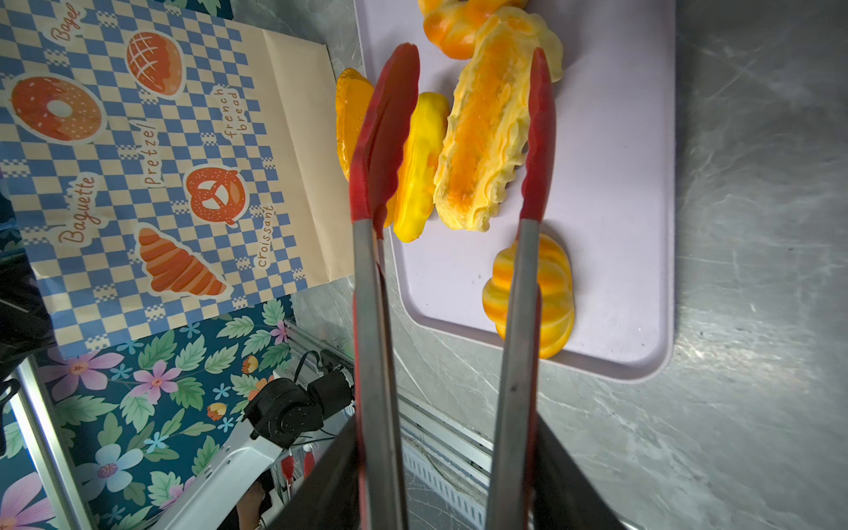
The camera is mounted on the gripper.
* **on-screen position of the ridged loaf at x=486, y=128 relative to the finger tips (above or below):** Above
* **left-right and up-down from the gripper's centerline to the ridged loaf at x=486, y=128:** Right by 0.031 meters / up by 0.069 meters
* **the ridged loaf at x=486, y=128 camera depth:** 0.199 meters
